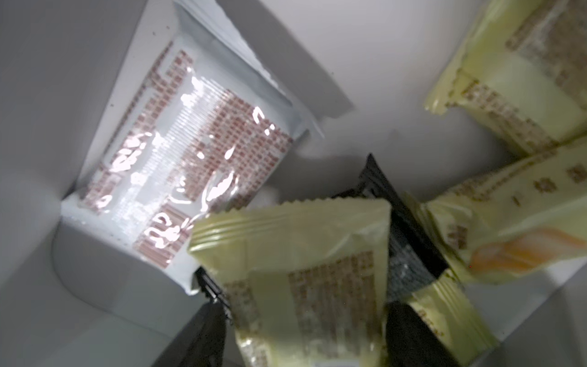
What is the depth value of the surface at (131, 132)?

0.086 m

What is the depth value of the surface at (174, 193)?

0.091 m

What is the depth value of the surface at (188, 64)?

0.078 m

